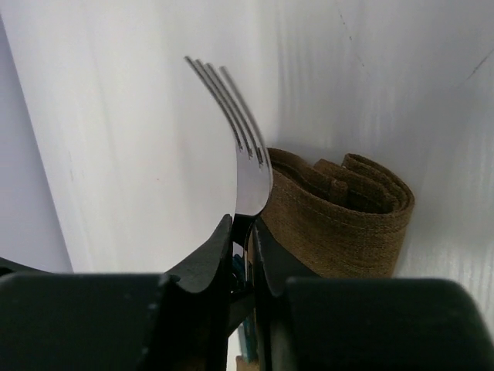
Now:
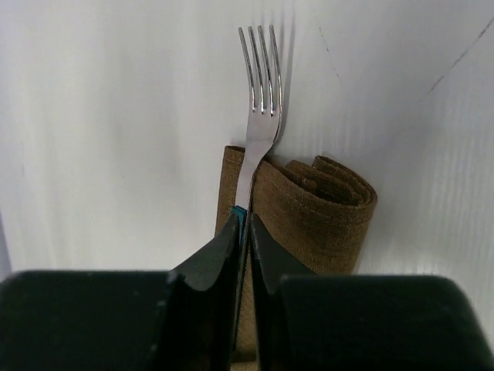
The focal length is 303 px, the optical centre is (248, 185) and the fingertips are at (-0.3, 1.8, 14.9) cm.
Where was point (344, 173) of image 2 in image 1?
[377, 172]
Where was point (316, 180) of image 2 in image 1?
[347, 180]
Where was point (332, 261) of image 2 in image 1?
[370, 271]
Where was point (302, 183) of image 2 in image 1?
[331, 185]
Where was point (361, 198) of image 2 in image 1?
[396, 200]
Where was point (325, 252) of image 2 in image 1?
[362, 263]
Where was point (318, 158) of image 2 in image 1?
[348, 157]
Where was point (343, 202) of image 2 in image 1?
[377, 204]
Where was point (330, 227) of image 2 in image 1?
[366, 238]
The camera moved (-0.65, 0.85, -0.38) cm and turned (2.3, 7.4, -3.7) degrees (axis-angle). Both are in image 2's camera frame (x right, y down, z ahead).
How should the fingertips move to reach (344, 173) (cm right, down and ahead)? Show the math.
Same point in image 1: (377, 172)
Lens distortion: small
Without the rotation = (377, 172) rotated by (-2.3, -7.4, 3.7) degrees = (333, 191)
Shift in y = 191 - 173 = 18 px
Pixels from centre = 191 - 185 = 6 px
Depth = (focal length · move down - pixels from centre · move ahead) / shift = (303 · 0.85 - 6 · (-0.38)) / 18 = (257.55 - (-2.28)) / 18 = 259.83 / 18 = 14.4 cm
Right of the camera = (x - centre x) · depth / focal length = (344 - 248) · 14.4 / 303 = 4.6 cm
Down from the camera = (y - centre y) · depth / focal length = (173 - 185) · 14.4 / 303 = -0.6 cm
Offset = (right, down, depth) - fingertips = (4.6, -0.6, 14.4) - (-0.3, 1.8, 14.9) = (4.9, -2.4, -0.5) cm
Between the fingers? no
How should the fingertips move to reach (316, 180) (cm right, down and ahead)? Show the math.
Same point in image 1: (347, 180)
Lens distortion: small
Without the rotation = (347, 180) rotated by (-2.3, -7.4, 3.7) degrees = (305, 197)
Shift in y = 197 - 180 = 17 px
Pixels from centre = 197 - 185 = 12 px
Depth = (focal length · move down - pixels from centre · move ahead) / shift = (303 · 0.85 - 12 · (-0.38)) / 17 = (257.55 - (-4.56)) / 17 = 262.11 / 17 = 15.4 cm
Right of the camera = (x - centre x) · depth / focal length = (316 - 248) · 15.4 / 303 = 3.5 cm
Down from the camera = (y - centre y) · depth / focal length = (180 - 185) · 15.4 / 303 = -0.3 cm
Offset = (right, down, depth) - fingertips = (3.5, -0.3, 15.4) - (-0.3, 1.8, 14.9) = (3.8, -2.1, 0.5) cm
Between the fingers? no
